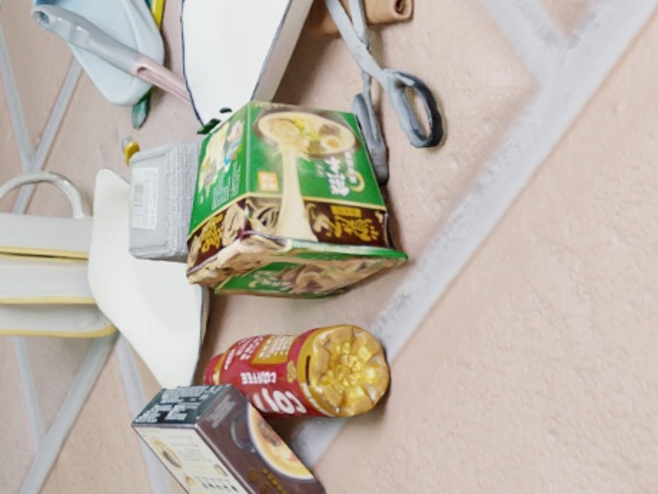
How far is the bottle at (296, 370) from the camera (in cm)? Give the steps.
Opposite edges: (203, 370), (389, 370)
Real size ≈ 12.7 cm
Size in the image = 389 - 203 = 186 px
Focal length ≈ 1310 px
Depth = focal length × real size / size in the image = 1310 × 12.7 / 186 = 89.4 cm
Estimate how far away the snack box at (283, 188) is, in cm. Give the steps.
Opposite edges: (187, 255), (407, 257)
Real size ≈ 14.3 cm
Size in the image = √((407 - 187)² + (257 - 255)²) = 220 px
Depth = focal length × real size / size in the image = 1310 × 14.3 / 220 = 85.2 cm
